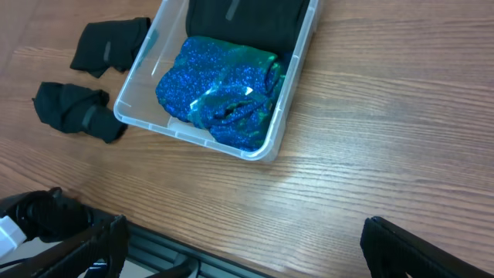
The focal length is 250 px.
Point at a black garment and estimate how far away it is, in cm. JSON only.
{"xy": [71, 108], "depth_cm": 56.7}
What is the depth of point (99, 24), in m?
0.661
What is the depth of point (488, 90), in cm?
38.2
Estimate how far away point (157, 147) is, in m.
0.529
